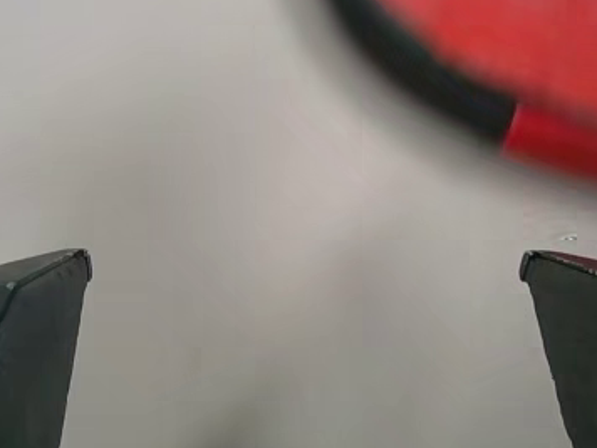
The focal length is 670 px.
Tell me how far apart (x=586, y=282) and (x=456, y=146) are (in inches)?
4.19

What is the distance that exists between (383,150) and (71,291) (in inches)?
4.53

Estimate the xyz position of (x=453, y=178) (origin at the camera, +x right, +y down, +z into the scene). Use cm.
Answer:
(4.2, -1.2, 18.2)

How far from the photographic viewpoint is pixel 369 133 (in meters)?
0.191

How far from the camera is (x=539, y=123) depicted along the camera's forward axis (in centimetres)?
18.6

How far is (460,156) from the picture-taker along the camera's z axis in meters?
0.188

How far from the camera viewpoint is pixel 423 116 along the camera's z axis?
0.643ft

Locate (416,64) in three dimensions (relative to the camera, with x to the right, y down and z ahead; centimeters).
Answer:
(3.5, -4.7, 19.6)

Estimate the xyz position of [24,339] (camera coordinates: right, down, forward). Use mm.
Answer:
(-31, 13, 71)

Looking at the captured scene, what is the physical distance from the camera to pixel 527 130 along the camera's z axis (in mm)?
186

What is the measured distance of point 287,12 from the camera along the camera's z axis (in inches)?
8.65

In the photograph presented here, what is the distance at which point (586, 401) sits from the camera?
0.285 ft

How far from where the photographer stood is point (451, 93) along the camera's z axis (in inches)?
7.55

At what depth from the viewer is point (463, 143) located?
0.191 meters
